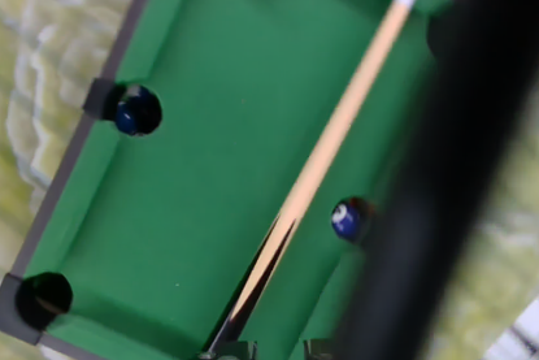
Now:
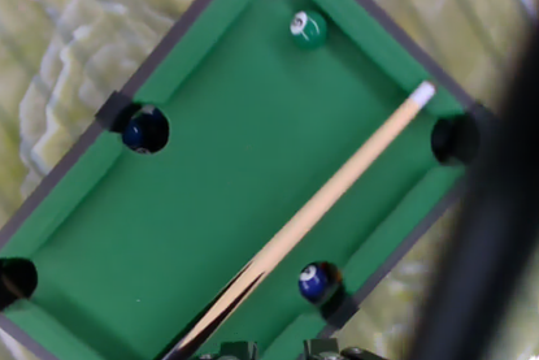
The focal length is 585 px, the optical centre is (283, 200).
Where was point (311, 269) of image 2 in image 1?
[341, 208]
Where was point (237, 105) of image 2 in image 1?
[220, 60]
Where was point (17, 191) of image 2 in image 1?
[27, 211]
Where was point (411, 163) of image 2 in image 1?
[412, 70]
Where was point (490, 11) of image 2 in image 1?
out of view
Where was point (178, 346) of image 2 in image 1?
[229, 317]
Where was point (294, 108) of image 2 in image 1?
[279, 47]
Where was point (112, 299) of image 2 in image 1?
[150, 290]
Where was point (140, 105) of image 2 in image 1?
[125, 87]
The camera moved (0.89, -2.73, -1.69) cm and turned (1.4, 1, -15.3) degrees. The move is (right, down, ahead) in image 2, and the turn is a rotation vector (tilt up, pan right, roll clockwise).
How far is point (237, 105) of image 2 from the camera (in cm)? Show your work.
In image 1: (220, 60)
Lens distortion: small
Corrected for the turn = (220, 60) rotated by (-1.4, -1, 15.3) degrees = (247, 62)
Disparity in y = 62 - 105 = -43 px
Pixels from centre = 62 - 200 = -138 px
Depth = (focal length * move down - pixels from centre * move ahead) / disparity = (585 * (-2.73) - (-138) * (-1.69)) / (-43) = (-1597.05 - 233.22) / (-43) = -1830.27 / (-43) = 42.6 cm
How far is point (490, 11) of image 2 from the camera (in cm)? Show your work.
In image 1: out of view, so can't triangulate
Depth ~ 48.4 cm
